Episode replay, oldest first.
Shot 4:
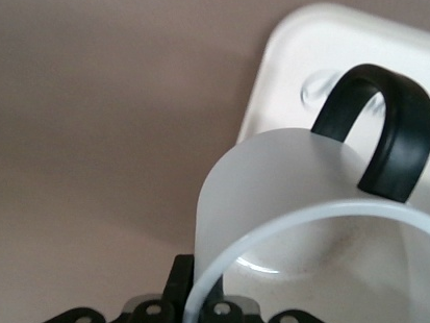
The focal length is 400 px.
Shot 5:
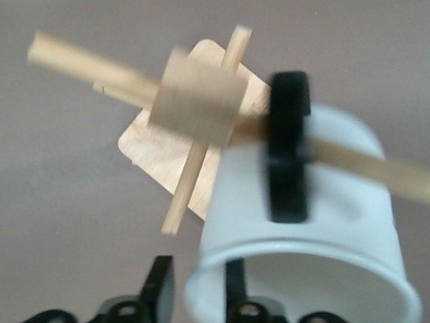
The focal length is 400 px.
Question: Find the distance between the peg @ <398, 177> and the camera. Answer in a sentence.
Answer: The depth is 0.138 meters.

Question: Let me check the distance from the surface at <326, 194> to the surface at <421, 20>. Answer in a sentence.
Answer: The distance is about 0.385 meters.

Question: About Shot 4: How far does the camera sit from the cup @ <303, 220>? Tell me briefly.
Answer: About 0.105 meters from the camera.

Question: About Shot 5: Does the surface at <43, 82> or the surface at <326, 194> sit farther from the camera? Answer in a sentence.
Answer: I'd go with the surface at <43, 82>.

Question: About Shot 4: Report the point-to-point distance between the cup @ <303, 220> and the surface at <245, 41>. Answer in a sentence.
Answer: My estimate is 0.170 meters.

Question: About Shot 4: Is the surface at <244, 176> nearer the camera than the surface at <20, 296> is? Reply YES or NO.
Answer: YES

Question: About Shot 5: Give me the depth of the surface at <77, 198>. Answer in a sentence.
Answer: It's about 0.461 meters away.

